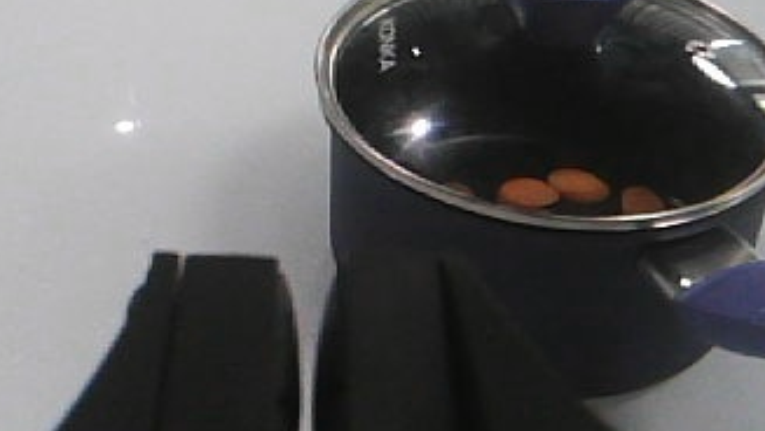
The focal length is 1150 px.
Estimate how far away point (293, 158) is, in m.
0.520
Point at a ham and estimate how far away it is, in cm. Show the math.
Pixel: (579, 186)
Edge pixels: (550, 186), (609, 186)
Size in pixels = 609 - 550 = 59 px
Actual size ≈ 2.3 cm
Distance from the camera = focal length · actual size / size in pixels = 1150 · 2.3 / 59 = 44.8 cm
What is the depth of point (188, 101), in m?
0.558
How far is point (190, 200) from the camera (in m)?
0.497
